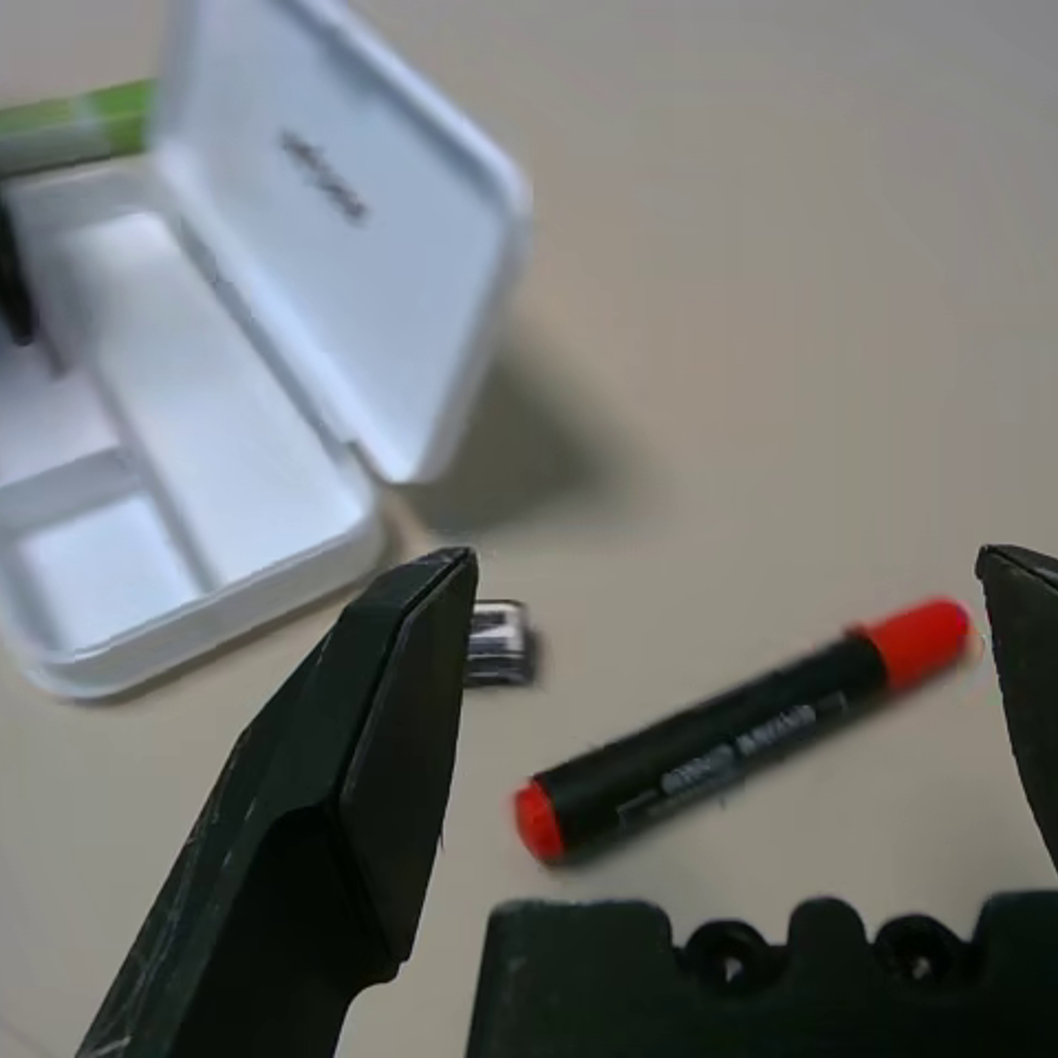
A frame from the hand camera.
Prompt: More than 2.7 centimeters wide: is that true of the marker at (618, 787)? Answer yes or no.
Response: No.

Prompt: Camera-to-marker at (618, 787) range? Reply in plain English.
Response: About 17 centimeters from the camera.

